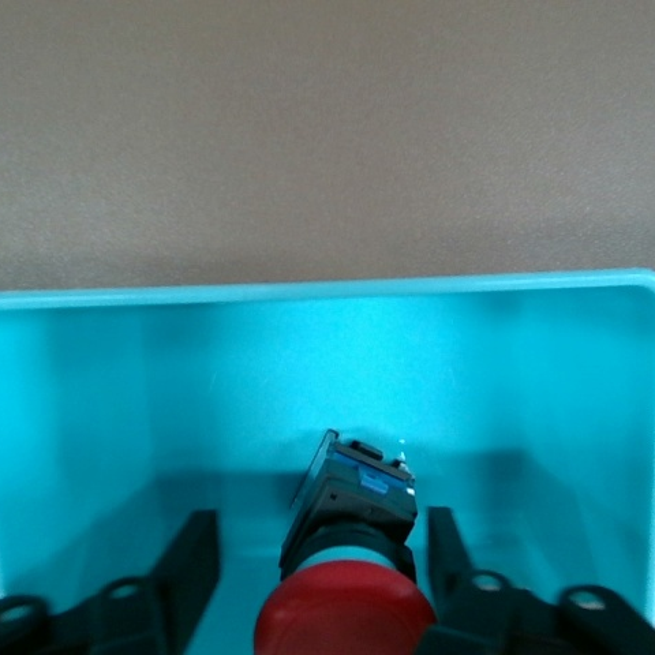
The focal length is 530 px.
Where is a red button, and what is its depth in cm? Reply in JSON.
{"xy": [339, 607], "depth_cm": 10.6}
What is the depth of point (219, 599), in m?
0.170
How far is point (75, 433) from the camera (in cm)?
13.9
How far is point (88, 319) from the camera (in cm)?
14.7
